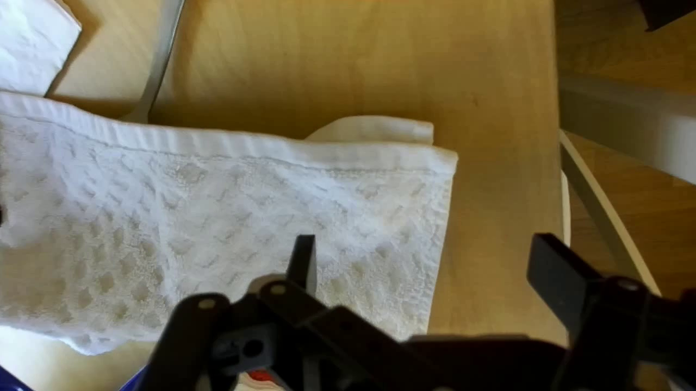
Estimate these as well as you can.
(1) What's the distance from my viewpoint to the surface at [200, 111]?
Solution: 22.7 cm
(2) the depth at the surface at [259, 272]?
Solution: 24.7 cm
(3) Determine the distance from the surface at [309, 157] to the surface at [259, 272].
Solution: 8.7 cm
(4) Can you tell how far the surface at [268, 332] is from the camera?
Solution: 11.2 cm
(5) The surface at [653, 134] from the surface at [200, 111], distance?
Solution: 24.1 cm
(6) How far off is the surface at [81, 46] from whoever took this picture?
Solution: 22.6 cm
